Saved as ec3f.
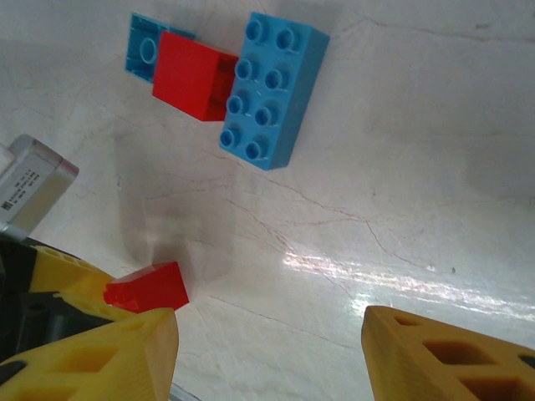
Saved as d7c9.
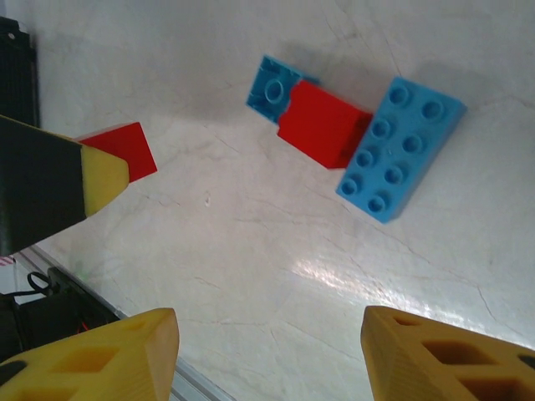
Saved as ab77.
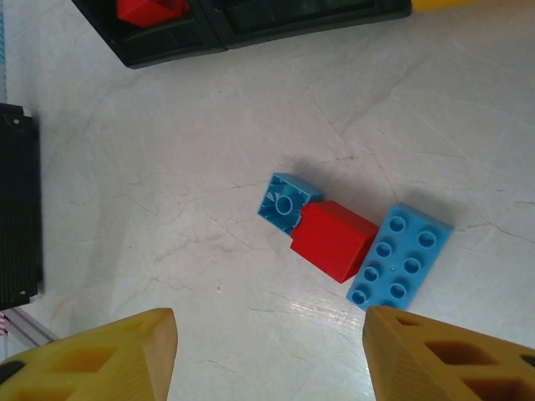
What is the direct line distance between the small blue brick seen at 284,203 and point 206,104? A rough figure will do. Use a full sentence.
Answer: The real-world distance between the small blue brick seen at 284,203 and point 206,104 is approximately 12cm.
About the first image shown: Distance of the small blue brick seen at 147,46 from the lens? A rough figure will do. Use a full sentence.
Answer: Seen from the camera, the small blue brick seen at 147,46 lies at a depth of 18cm.
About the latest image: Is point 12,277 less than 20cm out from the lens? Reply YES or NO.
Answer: NO.
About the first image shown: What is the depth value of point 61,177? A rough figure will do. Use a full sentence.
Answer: The range from the camera to point 61,177 is 15cm.
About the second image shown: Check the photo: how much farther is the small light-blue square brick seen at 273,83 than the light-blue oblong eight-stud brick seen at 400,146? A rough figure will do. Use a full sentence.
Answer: The offset in depth of the small light-blue square brick seen at 273,83 relative to the light-blue oblong eight-stud brick seen at 400,146 is 4cm.
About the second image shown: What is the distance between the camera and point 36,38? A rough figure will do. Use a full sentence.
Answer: The camera's distance to point 36,38 comes out to 47cm.
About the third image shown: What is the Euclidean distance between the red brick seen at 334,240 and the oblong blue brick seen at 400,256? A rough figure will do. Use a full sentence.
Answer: The direct distance between the red brick seen at 334,240 and the oblong blue brick seen at 400,256 works out to 4cm.
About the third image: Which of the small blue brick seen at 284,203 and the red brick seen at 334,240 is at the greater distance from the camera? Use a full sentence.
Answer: Seen from the camera, of the small blue brick seen at 284,203 and the red brick seen at 334,240 the further one is the small blue brick.
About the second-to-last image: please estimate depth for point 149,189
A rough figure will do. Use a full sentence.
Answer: The picture puts point 149,189 at a depth of 32cm.
